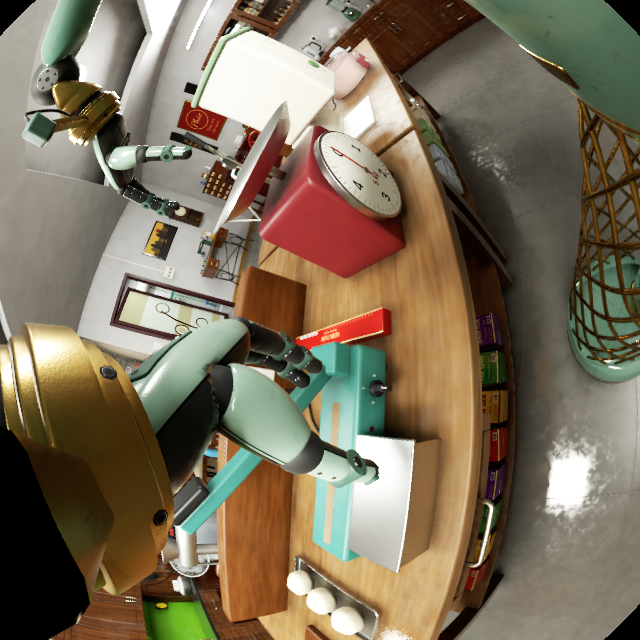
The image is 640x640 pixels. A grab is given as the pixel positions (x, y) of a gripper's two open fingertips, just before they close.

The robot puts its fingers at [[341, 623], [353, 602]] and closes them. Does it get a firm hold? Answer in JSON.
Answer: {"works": true}

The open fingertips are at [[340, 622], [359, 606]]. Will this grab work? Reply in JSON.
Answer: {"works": true}

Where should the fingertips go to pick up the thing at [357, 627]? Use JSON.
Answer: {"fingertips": [[342, 603], [362, 634]]}

